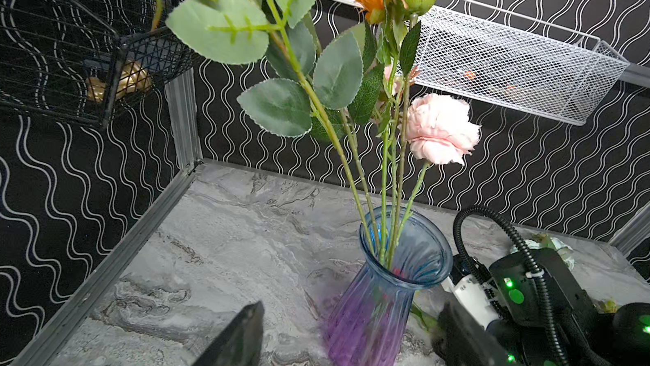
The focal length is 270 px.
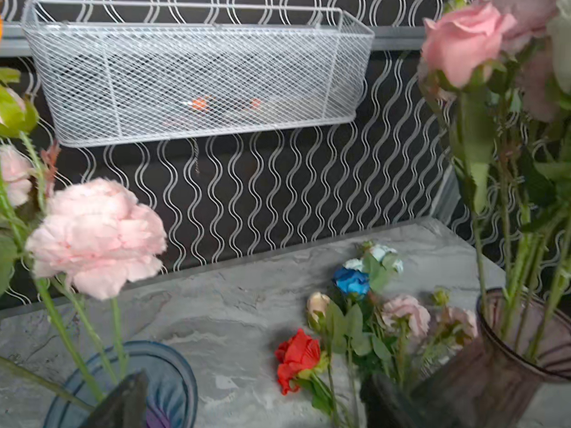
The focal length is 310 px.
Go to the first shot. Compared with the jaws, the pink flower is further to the right in the image.
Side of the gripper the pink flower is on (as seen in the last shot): left
